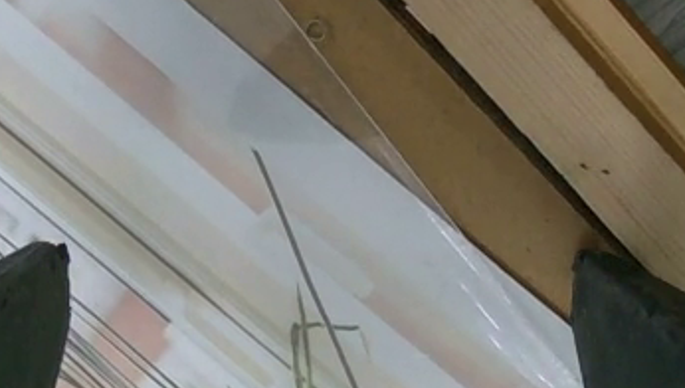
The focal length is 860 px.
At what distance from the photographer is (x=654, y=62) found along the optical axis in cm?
13.5

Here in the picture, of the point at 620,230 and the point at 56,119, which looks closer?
the point at 620,230

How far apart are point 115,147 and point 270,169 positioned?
36 mm

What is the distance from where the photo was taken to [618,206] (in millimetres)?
148

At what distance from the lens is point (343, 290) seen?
17.5cm

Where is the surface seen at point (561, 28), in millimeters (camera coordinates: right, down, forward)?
(35, -27, 137)

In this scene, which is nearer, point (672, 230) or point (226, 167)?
point (672, 230)

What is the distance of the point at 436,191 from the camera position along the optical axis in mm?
157

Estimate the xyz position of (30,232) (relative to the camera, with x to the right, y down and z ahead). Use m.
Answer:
(-0.073, 0.009, 0.200)

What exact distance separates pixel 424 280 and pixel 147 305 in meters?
0.07

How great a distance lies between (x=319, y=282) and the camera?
0.18m

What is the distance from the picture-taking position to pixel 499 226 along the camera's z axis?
157 mm

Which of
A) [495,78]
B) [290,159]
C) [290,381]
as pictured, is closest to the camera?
[495,78]

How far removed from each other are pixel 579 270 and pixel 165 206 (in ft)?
0.28

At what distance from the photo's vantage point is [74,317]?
208mm

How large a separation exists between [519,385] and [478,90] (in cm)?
6.1

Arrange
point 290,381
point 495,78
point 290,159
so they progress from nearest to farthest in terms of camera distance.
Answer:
point 495,78, point 290,159, point 290,381

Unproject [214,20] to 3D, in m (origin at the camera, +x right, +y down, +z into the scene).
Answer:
(-0.024, -0.032, 0.158)

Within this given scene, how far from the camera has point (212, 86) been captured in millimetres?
163

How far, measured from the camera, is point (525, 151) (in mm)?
149

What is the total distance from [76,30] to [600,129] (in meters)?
0.10

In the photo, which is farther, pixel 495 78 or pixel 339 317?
pixel 339 317

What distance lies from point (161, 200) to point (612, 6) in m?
0.10
